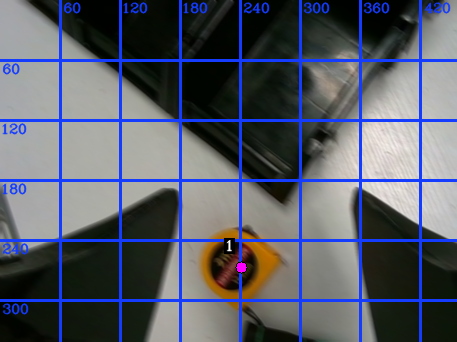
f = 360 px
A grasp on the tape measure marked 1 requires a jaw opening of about 56 mm.
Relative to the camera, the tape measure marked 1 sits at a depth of 288 mm.
